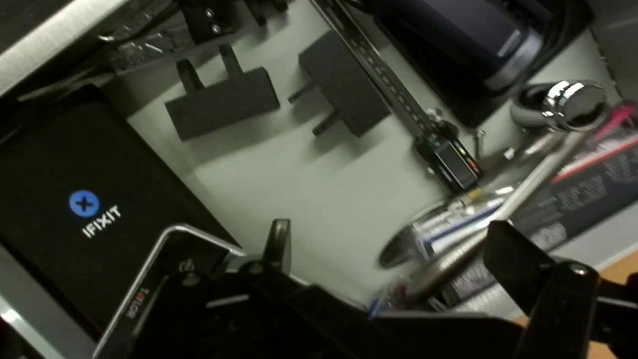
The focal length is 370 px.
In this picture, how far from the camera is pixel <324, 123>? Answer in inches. 11.1 inches
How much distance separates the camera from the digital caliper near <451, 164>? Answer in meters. 0.302 meters
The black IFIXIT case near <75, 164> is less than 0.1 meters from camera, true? No
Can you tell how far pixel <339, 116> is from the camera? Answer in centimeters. 27.8 centimeters
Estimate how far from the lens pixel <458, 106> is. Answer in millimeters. 304 millimeters
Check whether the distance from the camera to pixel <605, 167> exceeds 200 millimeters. Yes
